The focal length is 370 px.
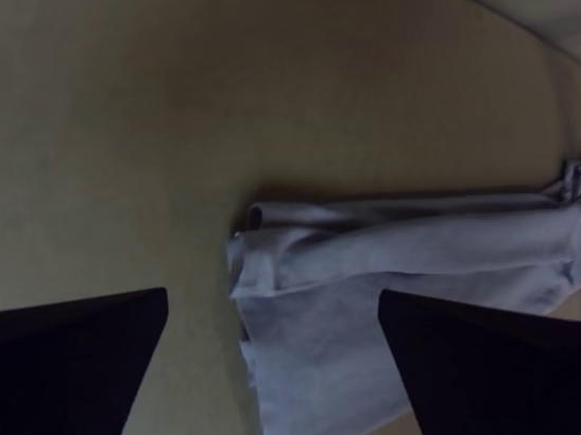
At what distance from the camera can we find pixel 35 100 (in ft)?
0.496

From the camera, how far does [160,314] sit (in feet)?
0.325

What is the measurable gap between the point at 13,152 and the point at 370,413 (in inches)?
11.63

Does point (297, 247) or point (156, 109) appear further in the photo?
point (297, 247)

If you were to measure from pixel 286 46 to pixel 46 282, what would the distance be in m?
0.200

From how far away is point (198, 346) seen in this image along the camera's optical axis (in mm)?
192

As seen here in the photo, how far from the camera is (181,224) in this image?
189 mm

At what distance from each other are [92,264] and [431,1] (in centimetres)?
36.3

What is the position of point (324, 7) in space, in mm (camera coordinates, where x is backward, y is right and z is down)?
(-235, 26, -152)

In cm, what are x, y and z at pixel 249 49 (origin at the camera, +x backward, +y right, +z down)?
(-20.7, -2.5, -10.3)

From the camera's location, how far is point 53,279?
157mm

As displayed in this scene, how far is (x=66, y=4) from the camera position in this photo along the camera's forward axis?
0.510ft

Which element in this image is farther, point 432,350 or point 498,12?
point 498,12

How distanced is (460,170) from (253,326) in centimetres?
22.0

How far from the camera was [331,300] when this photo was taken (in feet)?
0.761

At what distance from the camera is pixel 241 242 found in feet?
0.648

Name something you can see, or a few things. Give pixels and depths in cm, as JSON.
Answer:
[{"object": "shirt", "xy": [328, 353], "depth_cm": 23.2}]

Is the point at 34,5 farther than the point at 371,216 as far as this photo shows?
No
